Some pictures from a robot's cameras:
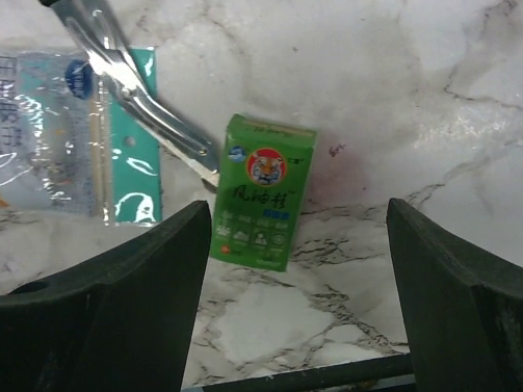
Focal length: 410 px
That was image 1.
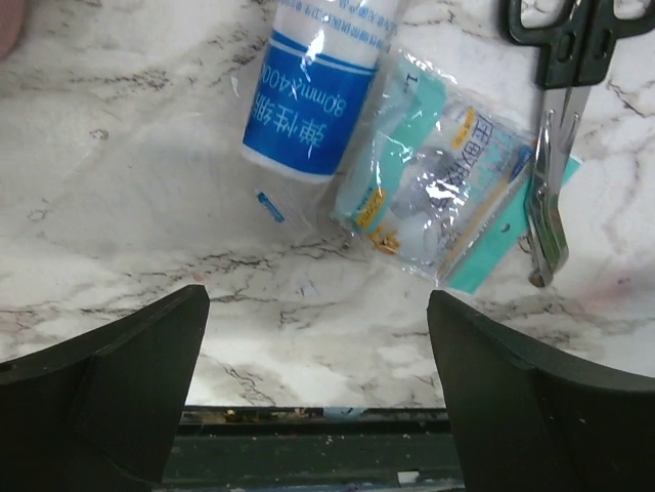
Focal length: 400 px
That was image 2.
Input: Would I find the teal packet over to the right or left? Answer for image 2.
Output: right
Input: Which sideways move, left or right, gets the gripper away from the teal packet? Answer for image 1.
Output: right
